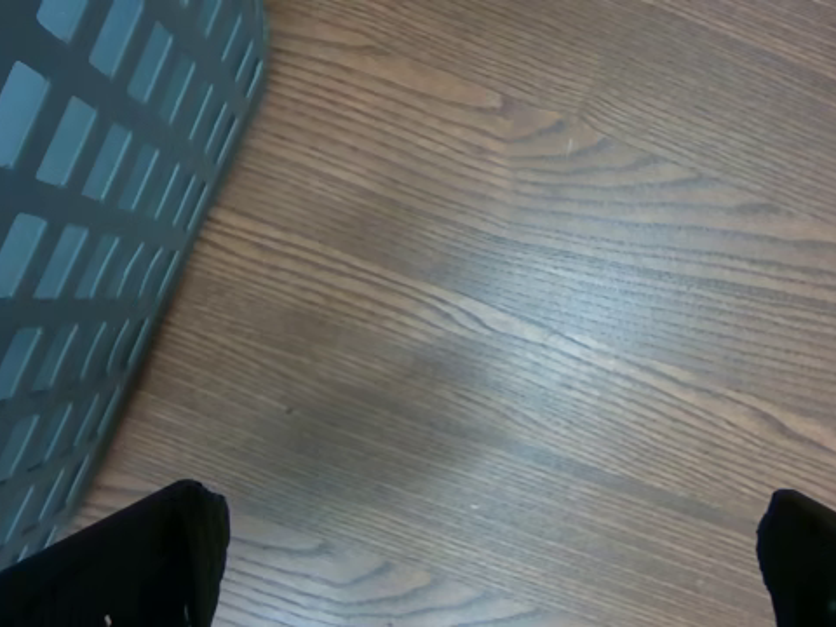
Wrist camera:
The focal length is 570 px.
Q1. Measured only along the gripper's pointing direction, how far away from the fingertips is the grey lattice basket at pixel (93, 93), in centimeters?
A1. Around 10.8 centimeters

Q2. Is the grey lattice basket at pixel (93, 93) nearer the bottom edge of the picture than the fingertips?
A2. No

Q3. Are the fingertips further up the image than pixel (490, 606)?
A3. Yes

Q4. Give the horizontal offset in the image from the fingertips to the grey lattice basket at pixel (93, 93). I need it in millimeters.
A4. 117 millimeters left

